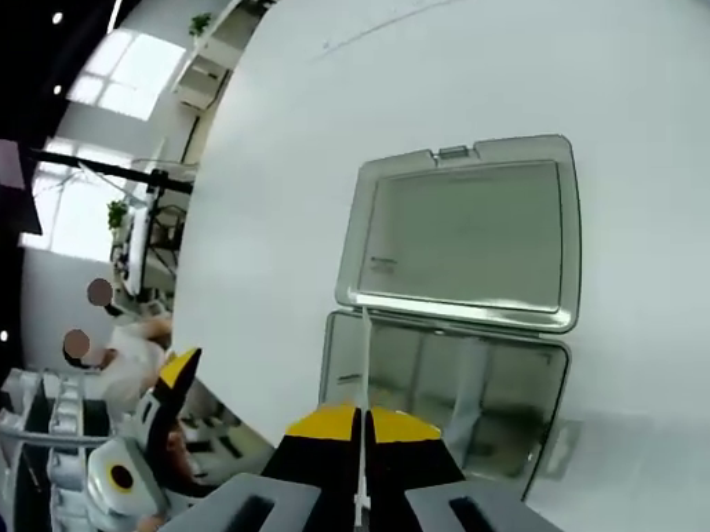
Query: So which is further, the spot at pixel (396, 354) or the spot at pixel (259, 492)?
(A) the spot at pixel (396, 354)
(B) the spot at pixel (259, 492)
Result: A
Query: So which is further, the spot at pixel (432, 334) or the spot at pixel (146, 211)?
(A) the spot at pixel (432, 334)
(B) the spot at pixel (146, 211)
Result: B
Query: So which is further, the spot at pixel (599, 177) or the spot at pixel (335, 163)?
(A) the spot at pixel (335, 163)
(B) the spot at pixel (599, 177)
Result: A
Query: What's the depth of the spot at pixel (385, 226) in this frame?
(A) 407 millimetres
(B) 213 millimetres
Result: B
